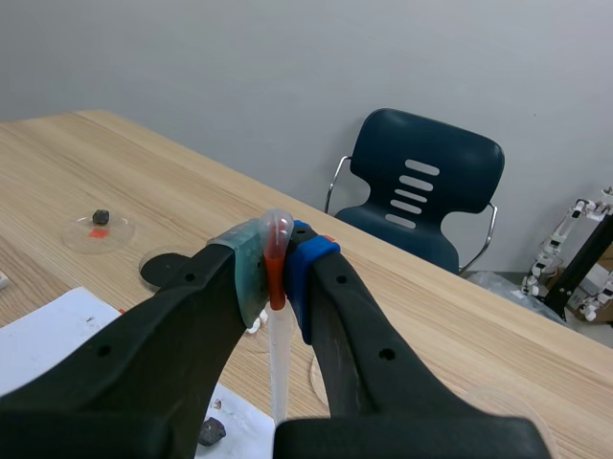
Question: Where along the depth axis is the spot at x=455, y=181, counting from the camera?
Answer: 113.3 cm

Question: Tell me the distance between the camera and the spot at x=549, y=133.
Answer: 134.3 cm

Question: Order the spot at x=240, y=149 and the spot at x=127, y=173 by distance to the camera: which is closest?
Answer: The spot at x=127, y=173

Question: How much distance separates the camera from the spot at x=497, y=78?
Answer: 119.8 cm

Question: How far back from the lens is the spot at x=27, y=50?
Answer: 96.6 cm

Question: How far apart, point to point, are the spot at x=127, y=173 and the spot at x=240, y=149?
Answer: 59.6 cm

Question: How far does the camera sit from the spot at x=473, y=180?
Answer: 110.3 cm

